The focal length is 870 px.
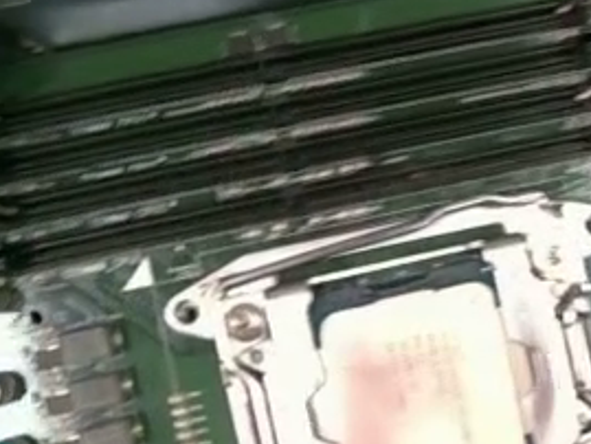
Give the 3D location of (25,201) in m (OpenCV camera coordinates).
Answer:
(-0.058, -0.004, 0.200)

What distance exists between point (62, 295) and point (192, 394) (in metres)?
0.04

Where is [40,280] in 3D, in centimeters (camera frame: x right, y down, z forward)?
(-5.6, 1.3, 20.2)

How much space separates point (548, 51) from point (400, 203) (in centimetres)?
4.9

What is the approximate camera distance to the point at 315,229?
0.656 feet

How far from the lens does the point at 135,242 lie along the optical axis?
0.20 meters

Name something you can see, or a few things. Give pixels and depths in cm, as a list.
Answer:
- cpu (422, 403): 18.8 cm

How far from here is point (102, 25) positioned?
0.20 m

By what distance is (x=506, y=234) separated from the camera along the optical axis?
19.4 centimetres

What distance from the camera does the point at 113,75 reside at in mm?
206

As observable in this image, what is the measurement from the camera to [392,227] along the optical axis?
0.20 meters

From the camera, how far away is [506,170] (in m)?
0.20

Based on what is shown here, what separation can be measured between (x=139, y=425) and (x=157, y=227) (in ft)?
0.15

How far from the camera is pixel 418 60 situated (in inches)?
8.00

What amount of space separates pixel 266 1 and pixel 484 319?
87 mm
